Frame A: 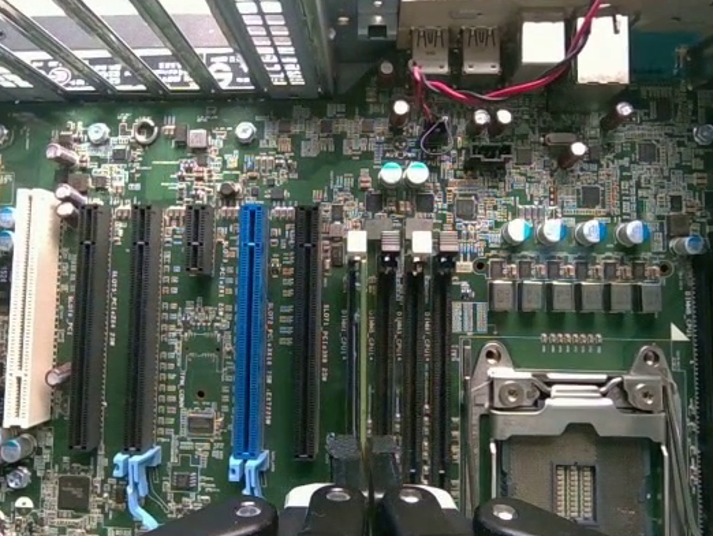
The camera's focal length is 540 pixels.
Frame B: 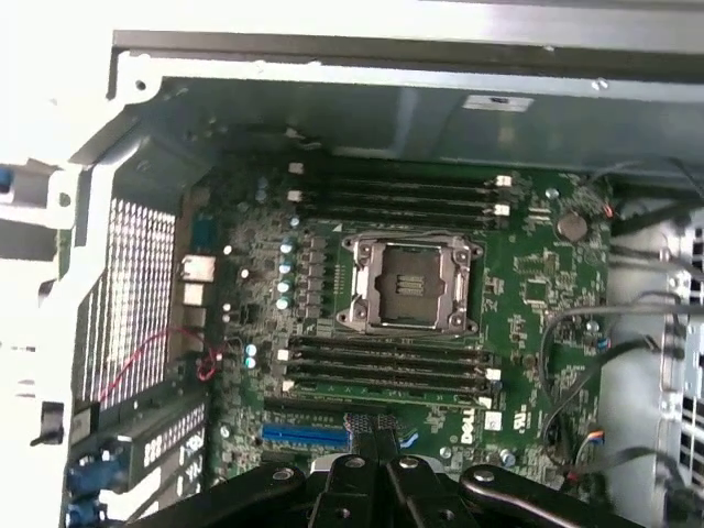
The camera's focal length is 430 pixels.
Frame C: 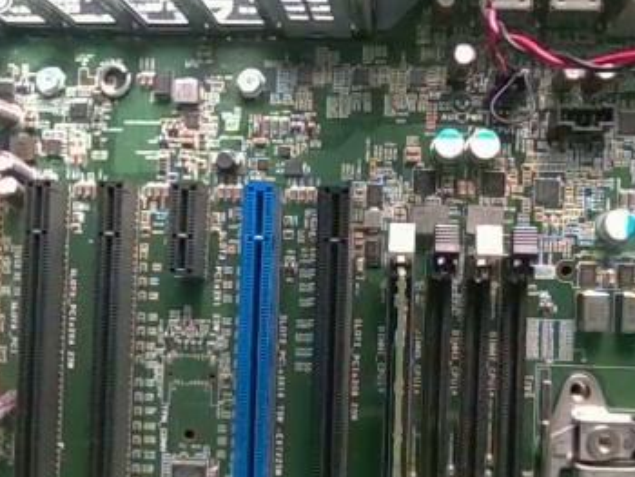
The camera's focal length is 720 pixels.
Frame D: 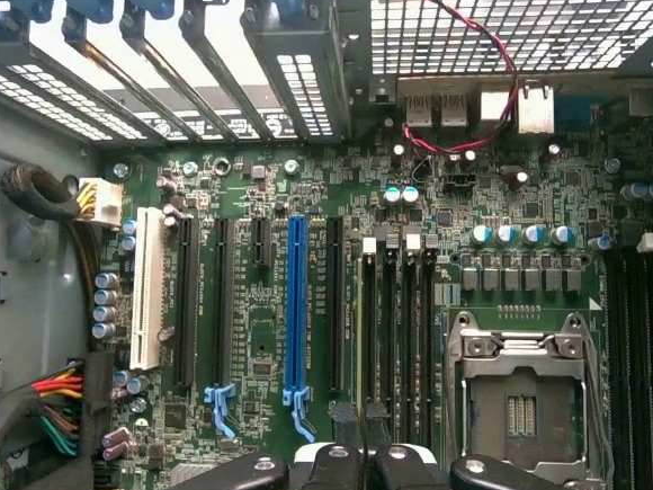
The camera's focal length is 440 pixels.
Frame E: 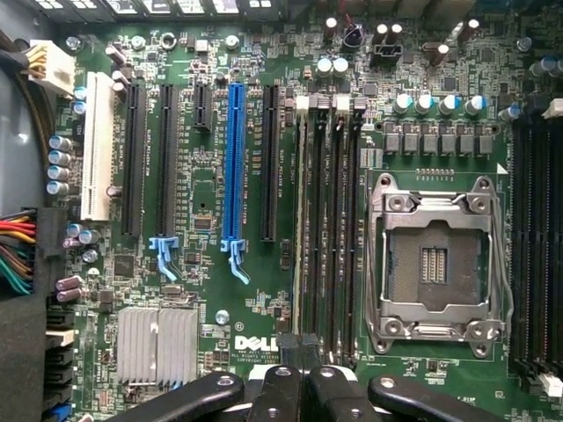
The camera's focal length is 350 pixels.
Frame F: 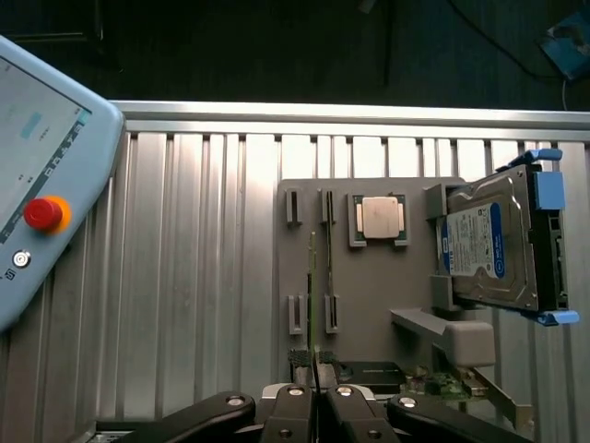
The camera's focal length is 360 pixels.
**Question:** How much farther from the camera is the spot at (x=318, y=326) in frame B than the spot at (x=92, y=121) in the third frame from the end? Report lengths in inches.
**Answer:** 4.1 inches

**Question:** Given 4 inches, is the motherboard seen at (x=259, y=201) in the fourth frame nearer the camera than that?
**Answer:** No

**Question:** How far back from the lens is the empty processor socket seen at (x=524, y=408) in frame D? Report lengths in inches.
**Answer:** ~8.7 inches

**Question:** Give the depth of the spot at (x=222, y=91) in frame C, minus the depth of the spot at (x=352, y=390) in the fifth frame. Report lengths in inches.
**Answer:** 4.6 inches

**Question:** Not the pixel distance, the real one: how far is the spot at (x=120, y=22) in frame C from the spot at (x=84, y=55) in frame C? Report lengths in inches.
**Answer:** ~0.7 inches

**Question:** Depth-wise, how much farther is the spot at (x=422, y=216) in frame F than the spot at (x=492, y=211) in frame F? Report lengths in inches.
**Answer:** ~4.3 inches

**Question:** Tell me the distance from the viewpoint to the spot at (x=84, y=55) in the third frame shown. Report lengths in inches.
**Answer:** ~8.3 inches

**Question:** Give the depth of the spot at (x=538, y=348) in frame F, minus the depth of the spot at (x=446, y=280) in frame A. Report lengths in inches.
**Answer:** 7.6 inches

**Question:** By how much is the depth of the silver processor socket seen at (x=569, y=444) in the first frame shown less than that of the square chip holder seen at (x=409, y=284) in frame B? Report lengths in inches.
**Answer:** 5.0 inches

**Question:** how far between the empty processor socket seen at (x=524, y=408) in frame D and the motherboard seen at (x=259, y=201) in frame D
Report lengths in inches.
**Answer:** ~7.0 inches

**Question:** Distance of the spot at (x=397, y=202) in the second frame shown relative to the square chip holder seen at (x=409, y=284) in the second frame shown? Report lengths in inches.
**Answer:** ~2.4 inches

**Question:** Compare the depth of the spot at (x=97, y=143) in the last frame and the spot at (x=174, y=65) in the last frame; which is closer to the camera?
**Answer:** The spot at (x=97, y=143) in the last frame

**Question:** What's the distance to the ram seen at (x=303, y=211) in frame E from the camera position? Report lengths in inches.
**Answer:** ~8.0 inches

